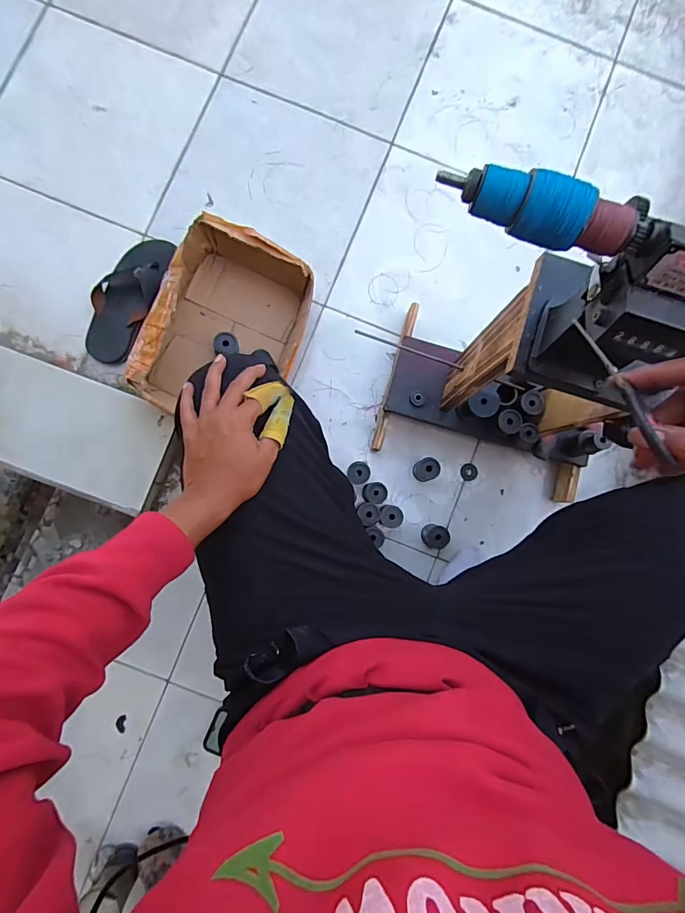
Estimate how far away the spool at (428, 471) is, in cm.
81.3
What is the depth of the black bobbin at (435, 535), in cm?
80.4
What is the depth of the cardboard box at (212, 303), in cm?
77.1
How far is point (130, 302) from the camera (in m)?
0.801
